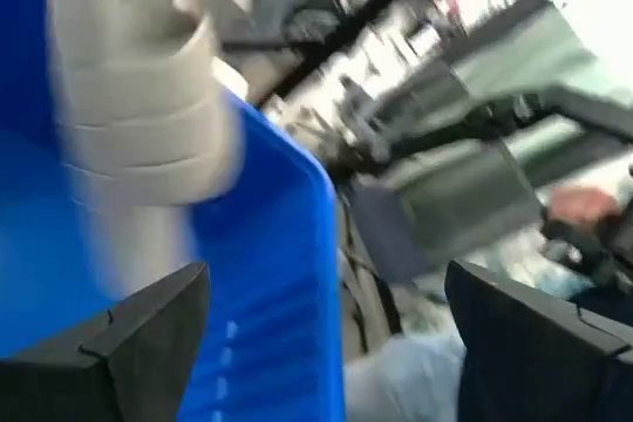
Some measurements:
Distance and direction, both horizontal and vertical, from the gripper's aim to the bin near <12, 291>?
Shift it 27.5 centimetres left and 12.7 centimetres down.

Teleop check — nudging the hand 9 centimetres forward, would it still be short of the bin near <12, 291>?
Yes.

